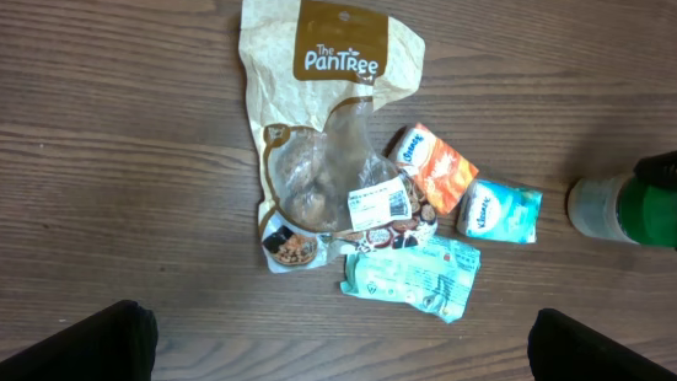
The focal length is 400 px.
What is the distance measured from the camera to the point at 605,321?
1.414 feet

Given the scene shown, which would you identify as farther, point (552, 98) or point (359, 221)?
point (552, 98)

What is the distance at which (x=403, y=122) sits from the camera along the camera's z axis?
0.37 metres

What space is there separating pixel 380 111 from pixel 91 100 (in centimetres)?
23.8

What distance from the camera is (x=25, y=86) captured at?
296 millimetres

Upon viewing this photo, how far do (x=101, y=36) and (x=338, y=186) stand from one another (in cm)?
22.0

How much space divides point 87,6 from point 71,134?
101 mm

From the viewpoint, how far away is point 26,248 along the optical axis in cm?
29.8

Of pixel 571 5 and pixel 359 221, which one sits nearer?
pixel 359 221

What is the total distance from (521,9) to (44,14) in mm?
429

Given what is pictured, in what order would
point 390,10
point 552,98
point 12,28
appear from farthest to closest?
point 552,98, point 390,10, point 12,28

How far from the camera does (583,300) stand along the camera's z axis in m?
0.42

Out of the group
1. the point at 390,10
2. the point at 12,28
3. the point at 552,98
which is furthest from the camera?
the point at 552,98

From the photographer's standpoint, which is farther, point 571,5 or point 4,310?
point 571,5

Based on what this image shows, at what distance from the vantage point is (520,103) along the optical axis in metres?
0.41

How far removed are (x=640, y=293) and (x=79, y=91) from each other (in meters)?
0.59

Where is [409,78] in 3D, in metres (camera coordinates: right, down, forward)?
(0.055, -0.087, 0.306)

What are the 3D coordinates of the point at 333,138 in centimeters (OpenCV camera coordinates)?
(-0.4, -4.1, 31.3)

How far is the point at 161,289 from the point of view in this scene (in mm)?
322

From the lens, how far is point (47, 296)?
0.30 metres

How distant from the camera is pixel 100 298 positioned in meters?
0.31

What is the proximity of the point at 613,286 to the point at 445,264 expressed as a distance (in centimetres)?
22.9

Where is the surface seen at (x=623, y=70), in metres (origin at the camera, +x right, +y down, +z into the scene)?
(0.318, -0.134, 0.439)
